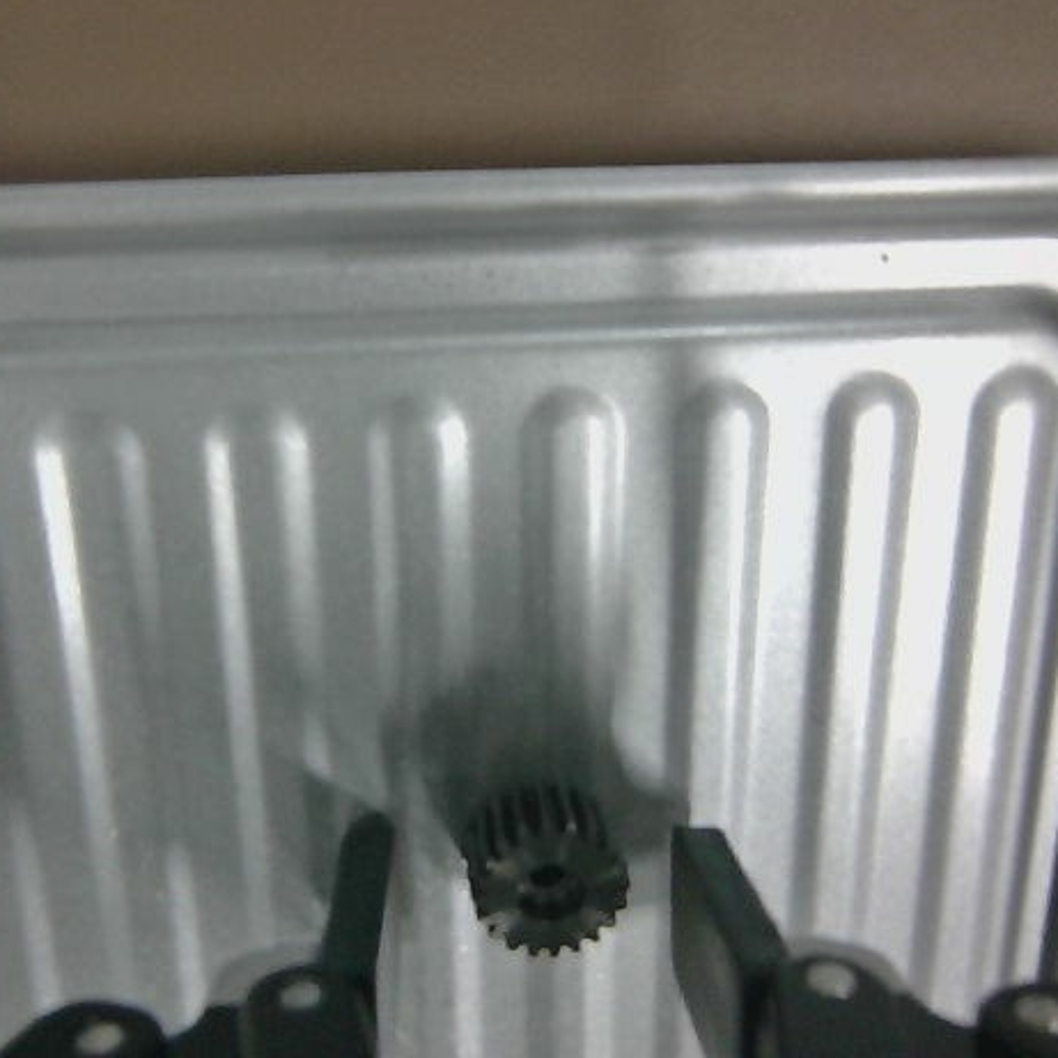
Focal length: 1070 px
How far are the small black bearing gear at pixel (547,870) and the ribbed metal tray at pixel (175,531) from each other? Answer in a sentence.
The Euclidean distance from the small black bearing gear at pixel (547,870) to the ribbed metal tray at pixel (175,531) measures 0.068 m.
Jaw opening for the small black bearing gear at pixel (547,870)? Answer in a sentence.
The real width of the small black bearing gear at pixel (547,870) is roughly 0.021 m.
